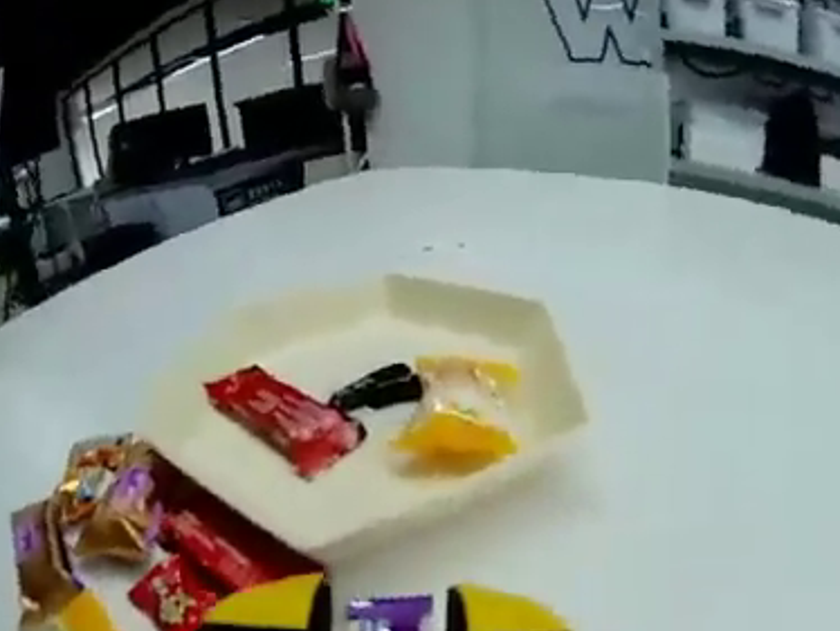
The range from the camera to the yellow snack at (457, 432) is 19 centimetres.
Between the red packet at (306, 430) and the beige hexagonal tray, the greater distance from the camera belongs to the beige hexagonal tray.
The breadth of the red packet at (306, 430) is about 3 centimetres.
